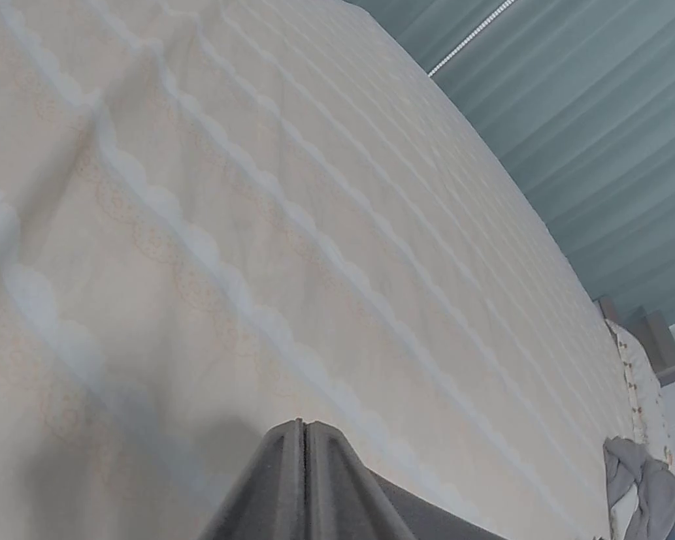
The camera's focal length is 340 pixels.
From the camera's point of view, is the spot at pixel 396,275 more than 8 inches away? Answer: yep
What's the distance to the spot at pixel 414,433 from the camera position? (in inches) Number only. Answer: 8.2
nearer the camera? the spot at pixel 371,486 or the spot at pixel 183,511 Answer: spot at pixel 371,486
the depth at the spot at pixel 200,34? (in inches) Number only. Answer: 9.9
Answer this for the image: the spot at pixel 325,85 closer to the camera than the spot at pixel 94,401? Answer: nope
